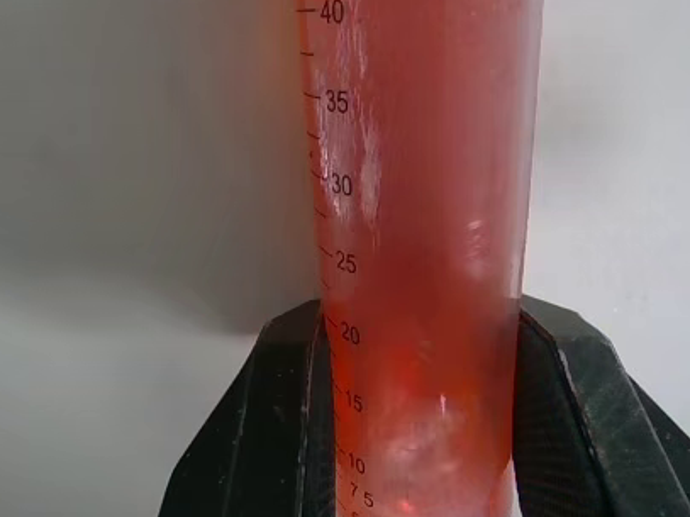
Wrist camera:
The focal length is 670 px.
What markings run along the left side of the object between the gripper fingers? Black numbers and short lines
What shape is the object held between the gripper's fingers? A long cylinder
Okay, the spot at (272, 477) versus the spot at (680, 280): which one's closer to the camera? The spot at (272, 477)
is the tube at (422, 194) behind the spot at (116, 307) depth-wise No
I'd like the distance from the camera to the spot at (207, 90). Approx. 9.8 centimetres
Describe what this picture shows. A reddish, see-through cylinder with a numbered scale sits between two black gripper fingers against a plain pale background.
